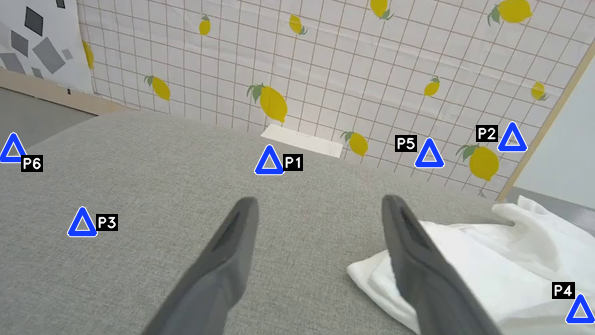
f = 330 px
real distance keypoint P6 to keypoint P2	1.31 m
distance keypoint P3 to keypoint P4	0.31 m
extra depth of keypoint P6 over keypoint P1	0.51 m
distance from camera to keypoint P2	0.79 m
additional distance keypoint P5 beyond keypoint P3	0.63 m
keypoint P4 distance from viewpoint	0.15 m
